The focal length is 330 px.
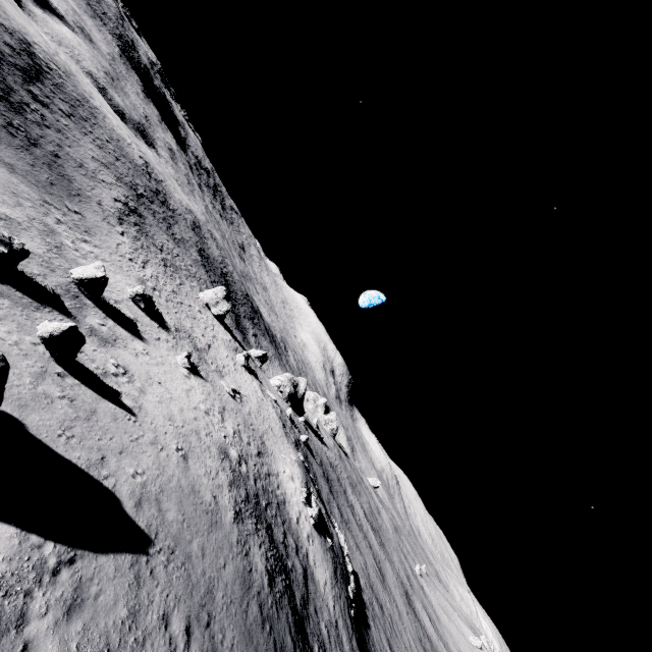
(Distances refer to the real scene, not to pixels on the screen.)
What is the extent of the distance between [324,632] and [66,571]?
66.0ft

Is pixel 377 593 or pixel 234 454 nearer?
pixel 234 454

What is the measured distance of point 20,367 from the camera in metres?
11.5

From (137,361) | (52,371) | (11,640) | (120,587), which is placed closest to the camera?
(11,640)

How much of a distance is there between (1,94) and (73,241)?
1751cm

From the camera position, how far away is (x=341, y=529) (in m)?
51.8

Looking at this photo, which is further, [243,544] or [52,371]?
[243,544]

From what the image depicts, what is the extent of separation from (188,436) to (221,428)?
21.9ft

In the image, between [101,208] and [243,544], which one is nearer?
[243,544]

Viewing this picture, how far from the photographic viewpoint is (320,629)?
20750 millimetres

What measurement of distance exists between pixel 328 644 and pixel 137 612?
17.8 meters

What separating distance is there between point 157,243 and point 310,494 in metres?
45.3

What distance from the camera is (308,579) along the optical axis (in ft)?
77.8

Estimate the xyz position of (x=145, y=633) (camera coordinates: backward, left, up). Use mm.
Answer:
(-8758, 4858, -8252)

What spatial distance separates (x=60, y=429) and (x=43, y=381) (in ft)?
7.46

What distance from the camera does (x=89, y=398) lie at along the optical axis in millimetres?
13391

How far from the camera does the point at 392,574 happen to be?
2990 inches

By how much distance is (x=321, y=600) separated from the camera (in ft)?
79.3

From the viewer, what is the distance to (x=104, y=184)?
45.8m

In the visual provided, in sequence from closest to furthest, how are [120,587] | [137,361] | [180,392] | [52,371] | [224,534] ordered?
[120,587] < [52,371] < [224,534] < [137,361] < [180,392]

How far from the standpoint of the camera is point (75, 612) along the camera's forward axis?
754 cm

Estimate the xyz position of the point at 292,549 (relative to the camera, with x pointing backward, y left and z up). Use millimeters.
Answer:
(-23781, 2415, -16312)

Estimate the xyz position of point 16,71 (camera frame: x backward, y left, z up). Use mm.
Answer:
(-37219, 35300, 29019)
